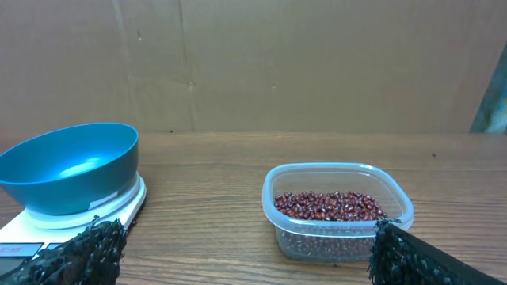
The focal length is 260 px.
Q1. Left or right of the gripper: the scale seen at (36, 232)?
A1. left

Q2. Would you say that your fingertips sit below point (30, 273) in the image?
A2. no

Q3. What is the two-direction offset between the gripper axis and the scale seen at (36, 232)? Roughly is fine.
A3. 0.27 meters left, 0.16 meters down

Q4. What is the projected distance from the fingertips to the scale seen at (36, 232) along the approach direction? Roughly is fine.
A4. 0.17 meters

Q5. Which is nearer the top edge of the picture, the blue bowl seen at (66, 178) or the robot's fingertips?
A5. the blue bowl seen at (66, 178)

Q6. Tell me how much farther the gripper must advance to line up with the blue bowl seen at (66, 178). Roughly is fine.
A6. 0.16 meters

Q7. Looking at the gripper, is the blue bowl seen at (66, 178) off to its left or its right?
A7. left

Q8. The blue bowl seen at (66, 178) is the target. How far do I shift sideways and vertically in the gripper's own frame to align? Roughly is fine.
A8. 0.20 meters left, 0.08 meters down

